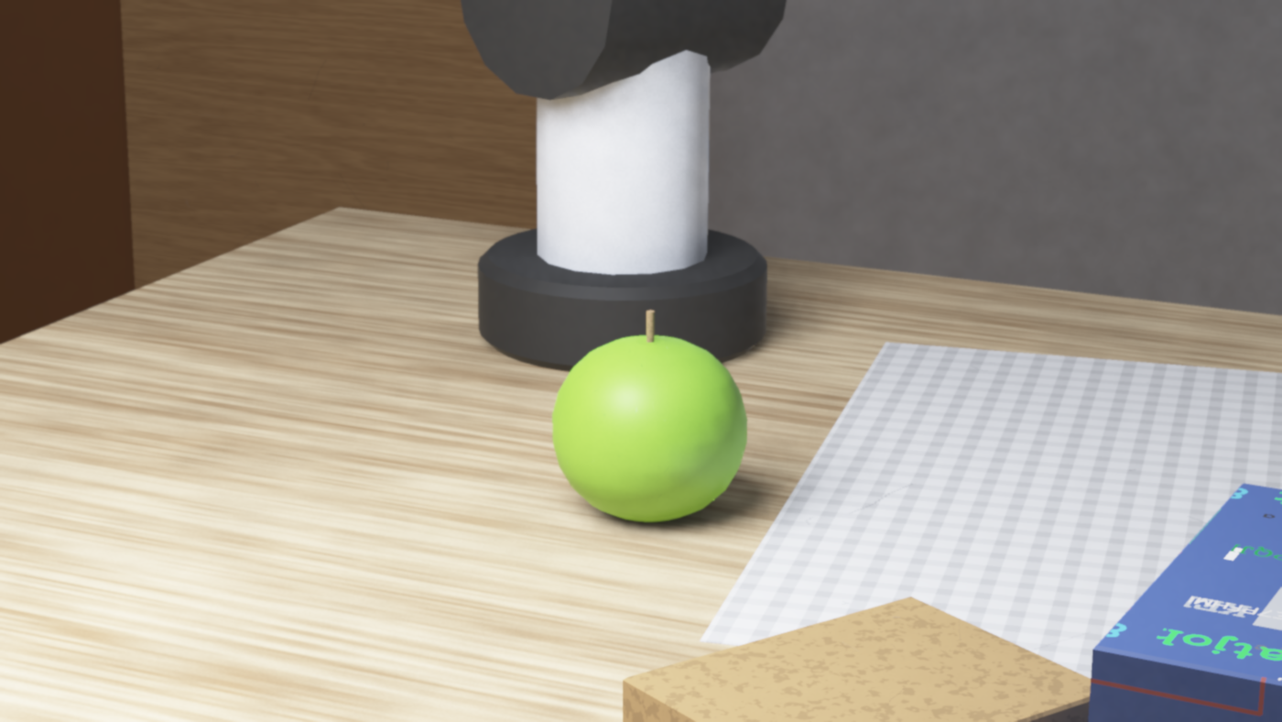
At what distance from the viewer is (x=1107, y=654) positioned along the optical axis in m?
0.57

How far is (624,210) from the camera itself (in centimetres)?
100.8

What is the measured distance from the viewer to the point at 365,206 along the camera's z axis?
2119mm

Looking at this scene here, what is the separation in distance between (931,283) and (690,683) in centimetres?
52.3

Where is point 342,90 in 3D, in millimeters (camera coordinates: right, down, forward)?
(-241, -218, 2099)

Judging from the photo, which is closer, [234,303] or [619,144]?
[619,144]

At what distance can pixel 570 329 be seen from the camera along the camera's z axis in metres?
1.00

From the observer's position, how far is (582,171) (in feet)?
3.31

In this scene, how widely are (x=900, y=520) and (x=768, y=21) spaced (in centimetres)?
25.3

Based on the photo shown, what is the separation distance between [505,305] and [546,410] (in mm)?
69

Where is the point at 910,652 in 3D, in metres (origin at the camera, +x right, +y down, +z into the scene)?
(0.069, 0.074, 0.664)

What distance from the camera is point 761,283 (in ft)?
3.39

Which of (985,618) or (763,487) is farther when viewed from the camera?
(763,487)

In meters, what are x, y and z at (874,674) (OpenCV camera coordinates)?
(0.059, 0.078, 0.650)

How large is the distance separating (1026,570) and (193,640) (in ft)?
0.84

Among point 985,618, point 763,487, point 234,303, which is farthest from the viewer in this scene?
point 234,303

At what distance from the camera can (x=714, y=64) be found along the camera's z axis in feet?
3.37

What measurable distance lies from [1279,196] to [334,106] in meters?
1.50

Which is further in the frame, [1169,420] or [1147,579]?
[1169,420]

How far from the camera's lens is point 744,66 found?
125.83 inches

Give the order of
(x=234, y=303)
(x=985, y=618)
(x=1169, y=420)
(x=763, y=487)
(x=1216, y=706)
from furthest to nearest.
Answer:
(x=234, y=303) > (x=1169, y=420) > (x=763, y=487) > (x=985, y=618) > (x=1216, y=706)

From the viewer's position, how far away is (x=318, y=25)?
6.866ft

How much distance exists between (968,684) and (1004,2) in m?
2.58
